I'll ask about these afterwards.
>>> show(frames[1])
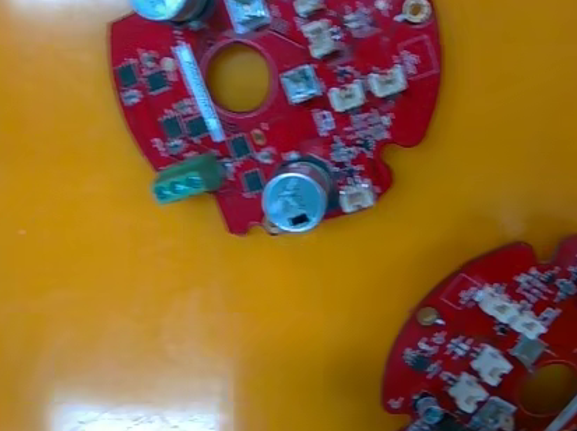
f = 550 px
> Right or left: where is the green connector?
Left
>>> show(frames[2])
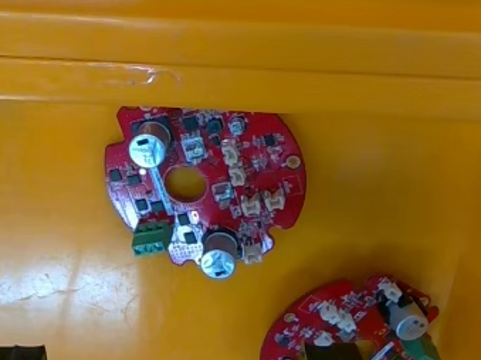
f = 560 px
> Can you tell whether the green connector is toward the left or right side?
Left
